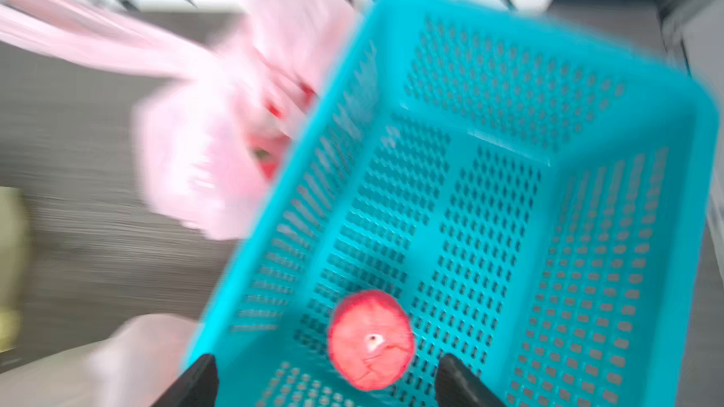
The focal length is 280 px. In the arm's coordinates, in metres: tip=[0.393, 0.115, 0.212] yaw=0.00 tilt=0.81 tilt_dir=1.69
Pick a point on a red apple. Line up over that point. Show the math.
Red apple: at (370, 340)
Where the gripper would land: (357, 336)
Error right in the image ≈ 0.010 m
Error up in the image ≈ -0.003 m
Image right, in the arm's axes = (cos(yaw), sin(yaw)) = (cos(0.00), sin(0.00)) = (1.000, 0.000)
Image up, in the arm's axes = (-sin(yaw), cos(yaw)) = (0.000, 1.000)
Move = error right × image right + error up × image up = 0.010 × (1.000, 0.000) + (-0.003) × (0.000, 1.000) = (0.010, -0.003) m
Target = tip + move = (0.393, 0.115) + (0.010, -0.003) = (0.403, 0.112) m
Length of the move = √(0.010² + (-0.003)²) = 0.010 m
Lined up before moving (within 0.02 m)? 0.010 < 0.02, so yes
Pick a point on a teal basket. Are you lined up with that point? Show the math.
Teal basket: at (597, 179)
Where the gripper would land: (357, 336)
Error right in the image ≈ 0.219 m
Error up in the image ≈ 0.125 m
Image right, in the arm's axes = (cos(yaw), sin(yaw)) = (cos(0.00), sin(0.00)) = (1.000, 0.000)
Image up, in the arm's axes = (-sin(yaw), cos(yaw)) = (0.000, 1.000)
Move = error right × image right + error up × image up = 0.219 × (1.000, 0.000) + 0.125 × (0.000, 1.000) = (0.219, 0.125) m
Target = tip + move = (0.393, 0.115) + (0.219, 0.125) = (0.612, 0.240) m
Length of the move = √(0.219² + 0.125²) = 0.252 m
Lined up (within 0.02 m)? 0.252 ≥ 0.02, so no
